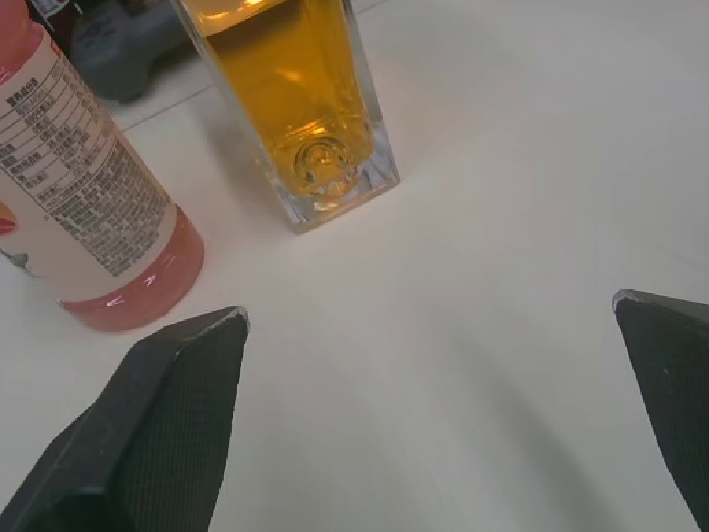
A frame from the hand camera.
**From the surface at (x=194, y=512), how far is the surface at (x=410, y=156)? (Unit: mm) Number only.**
195

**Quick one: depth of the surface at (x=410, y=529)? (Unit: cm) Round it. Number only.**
14

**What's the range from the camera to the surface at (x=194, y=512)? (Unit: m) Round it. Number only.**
0.07

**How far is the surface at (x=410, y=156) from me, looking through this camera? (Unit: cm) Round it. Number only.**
24

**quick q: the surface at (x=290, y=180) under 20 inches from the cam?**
Yes.

